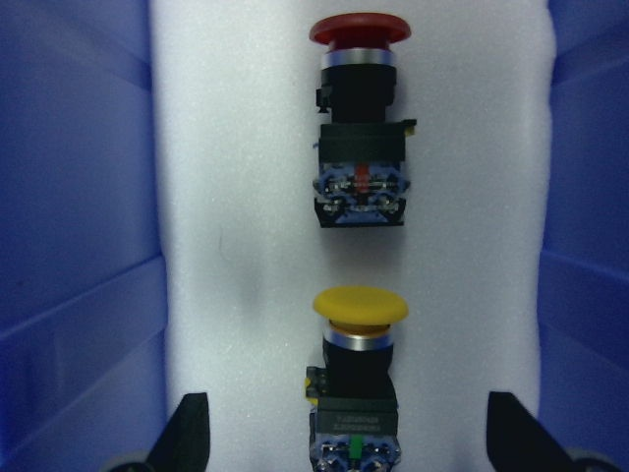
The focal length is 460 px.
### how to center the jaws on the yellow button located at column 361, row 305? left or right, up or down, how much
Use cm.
0.6 cm right, then 2.6 cm up.

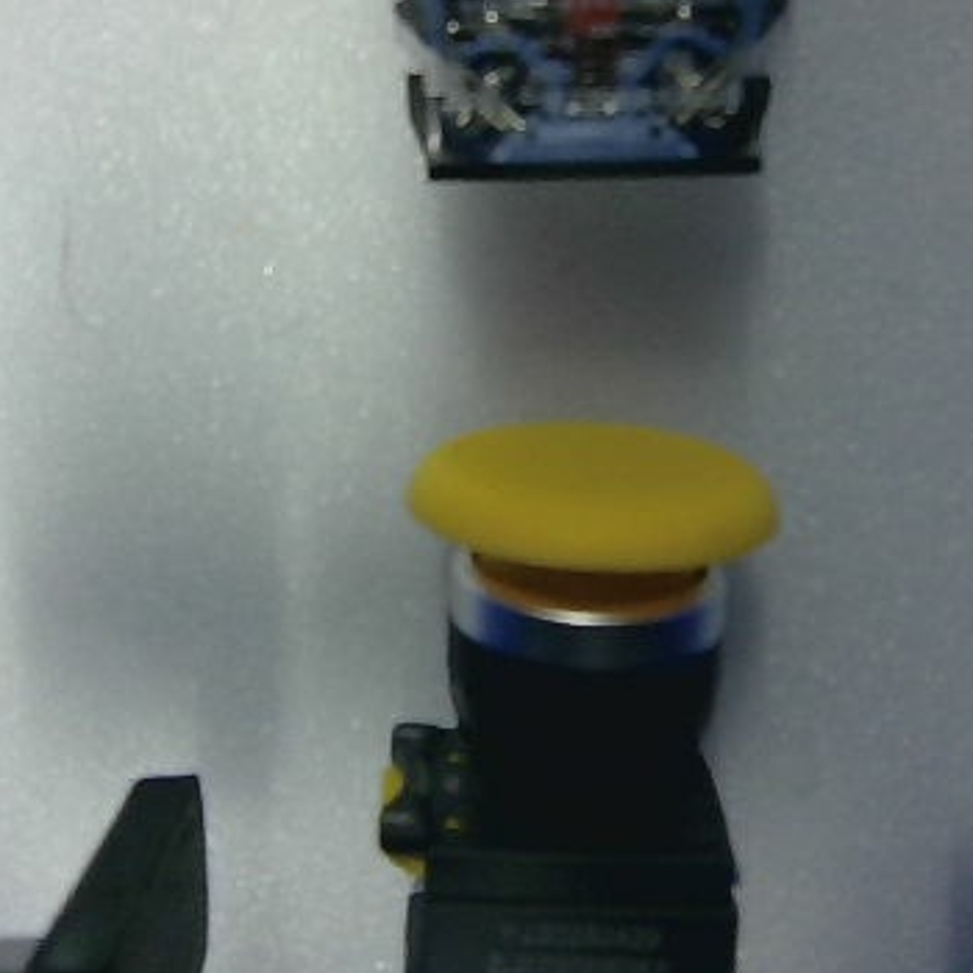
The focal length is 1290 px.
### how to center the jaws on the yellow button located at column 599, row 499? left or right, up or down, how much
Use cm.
0.3 cm left, then 4.2 cm up.

